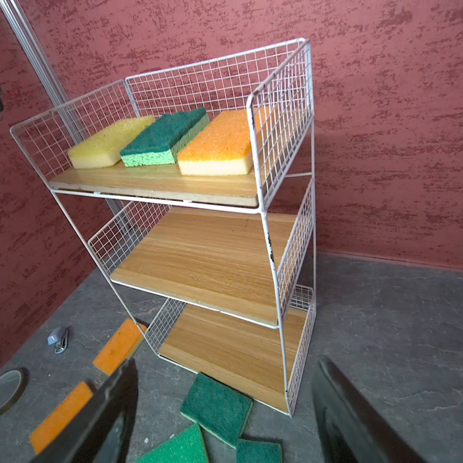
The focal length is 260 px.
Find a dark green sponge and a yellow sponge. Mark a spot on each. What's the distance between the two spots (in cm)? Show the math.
Dark green sponge: pixel (214, 406), depth ≈ 46.3 cm
Yellow sponge: pixel (98, 151), depth ≈ 32.0 cm
Difference across the image ≈ 40.9 cm
Depth difference = 46.3 − 32.0 = 14.3 cm
Total distance = √(difference across the image² + depth difference²) = √(40.9² + 14.3²) = 43.3 cm
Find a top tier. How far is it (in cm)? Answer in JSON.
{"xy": [157, 93], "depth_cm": 63.4}
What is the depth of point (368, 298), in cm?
56.5
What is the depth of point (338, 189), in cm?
58.7
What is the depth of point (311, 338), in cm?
53.2
